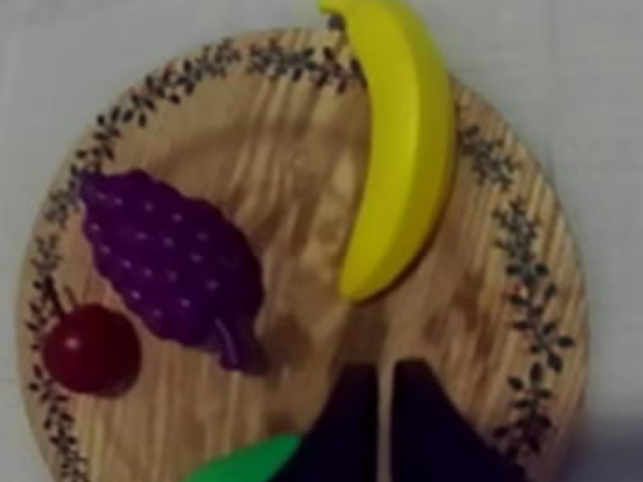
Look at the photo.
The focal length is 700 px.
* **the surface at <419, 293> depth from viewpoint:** 34.8 centimetres.
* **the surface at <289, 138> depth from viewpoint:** 38.4 centimetres.
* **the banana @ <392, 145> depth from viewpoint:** 31.6 centimetres.
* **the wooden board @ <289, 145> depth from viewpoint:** 38.4 centimetres.
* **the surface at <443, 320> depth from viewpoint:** 34.1 centimetres.
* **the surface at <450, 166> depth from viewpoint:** 33.0 centimetres.
